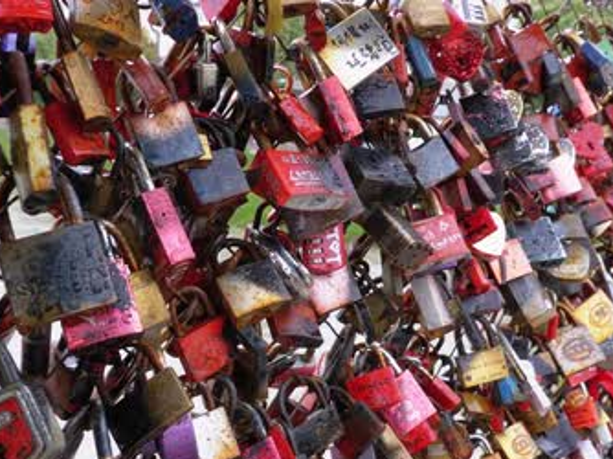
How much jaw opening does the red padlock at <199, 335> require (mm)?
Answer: Best guess: 28 mm.
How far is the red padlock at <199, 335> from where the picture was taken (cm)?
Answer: Depth: 73.4 cm.
